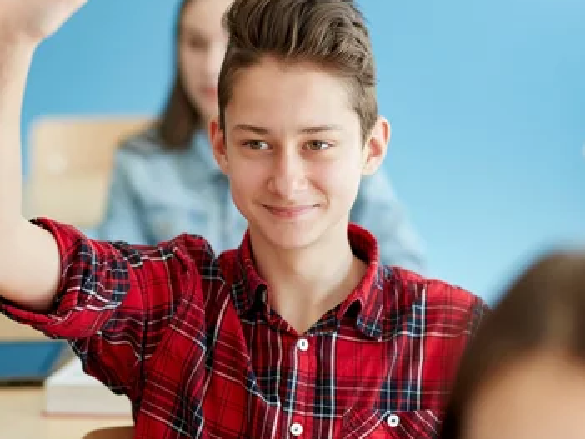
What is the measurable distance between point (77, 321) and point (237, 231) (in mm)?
1631

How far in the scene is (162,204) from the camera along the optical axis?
3.12 metres

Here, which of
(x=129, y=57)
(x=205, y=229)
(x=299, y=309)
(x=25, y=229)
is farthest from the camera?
(x=129, y=57)

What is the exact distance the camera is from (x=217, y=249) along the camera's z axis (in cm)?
302

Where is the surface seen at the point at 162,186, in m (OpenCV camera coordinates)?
(-0.30, -0.08, 3.13)

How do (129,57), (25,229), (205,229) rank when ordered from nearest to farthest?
(25,229)
(205,229)
(129,57)

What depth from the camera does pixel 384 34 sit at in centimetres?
524

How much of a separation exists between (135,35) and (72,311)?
3896mm

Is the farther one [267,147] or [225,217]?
[225,217]

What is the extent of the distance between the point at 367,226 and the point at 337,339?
46.9 inches

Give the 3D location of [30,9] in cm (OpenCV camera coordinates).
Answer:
(-24, -19, 125)

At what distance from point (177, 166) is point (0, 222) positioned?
1837mm

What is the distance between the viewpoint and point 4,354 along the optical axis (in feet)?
8.59

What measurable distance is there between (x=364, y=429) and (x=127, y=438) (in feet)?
1.12

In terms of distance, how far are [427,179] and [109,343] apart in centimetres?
383

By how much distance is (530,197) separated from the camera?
5.38 m

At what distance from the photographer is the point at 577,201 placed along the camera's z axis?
5.40m

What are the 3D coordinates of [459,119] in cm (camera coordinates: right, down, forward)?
(64, -39, 531)

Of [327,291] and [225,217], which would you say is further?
[225,217]

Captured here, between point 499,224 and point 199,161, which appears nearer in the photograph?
point 199,161

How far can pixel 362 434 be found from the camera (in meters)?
1.61

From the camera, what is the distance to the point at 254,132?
5.26 ft

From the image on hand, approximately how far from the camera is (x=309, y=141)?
1.61 m
